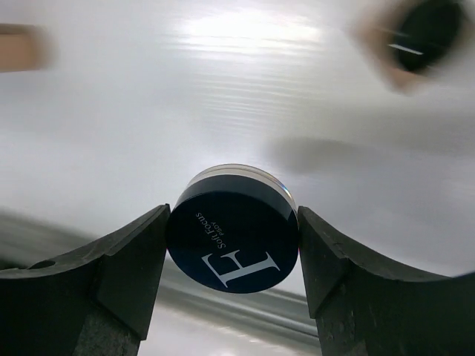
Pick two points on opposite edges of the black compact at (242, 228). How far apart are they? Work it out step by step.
Physical size ≈ 5.8 cm
Opposite edges: (166, 228), (297, 228)
Size in the image = 297 − 166 = 131 px
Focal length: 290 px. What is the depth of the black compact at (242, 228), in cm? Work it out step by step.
Depth = focal length × physical size / size in the image = 290 × 5.8 / 131 = 12.8 cm
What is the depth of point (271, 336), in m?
0.290
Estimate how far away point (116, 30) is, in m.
0.225
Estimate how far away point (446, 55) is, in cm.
15.6
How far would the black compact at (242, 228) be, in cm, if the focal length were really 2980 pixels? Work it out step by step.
Depth = focal length × physical size / size in the image = 2980 × 5.8 / 131 = 131.9 cm
